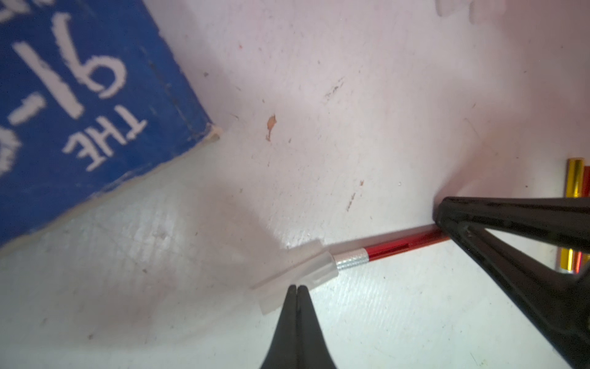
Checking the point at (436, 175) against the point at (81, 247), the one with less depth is the point at (81, 247).
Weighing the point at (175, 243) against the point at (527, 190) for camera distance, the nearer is the point at (175, 243).
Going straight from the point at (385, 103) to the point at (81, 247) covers 14 cm.
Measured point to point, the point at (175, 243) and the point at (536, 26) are 24 cm apart.
